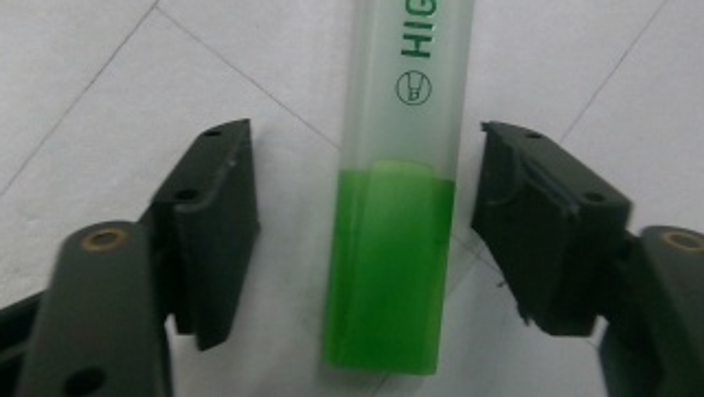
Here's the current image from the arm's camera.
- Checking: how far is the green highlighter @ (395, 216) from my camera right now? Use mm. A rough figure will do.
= 96
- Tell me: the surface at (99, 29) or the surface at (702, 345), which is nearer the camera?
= surface at (702, 345)
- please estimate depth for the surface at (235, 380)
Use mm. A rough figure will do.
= 105
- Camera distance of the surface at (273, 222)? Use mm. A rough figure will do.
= 107
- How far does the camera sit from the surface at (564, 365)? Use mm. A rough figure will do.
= 108
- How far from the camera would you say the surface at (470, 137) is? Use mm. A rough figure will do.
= 109
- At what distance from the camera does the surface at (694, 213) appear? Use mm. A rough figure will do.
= 111
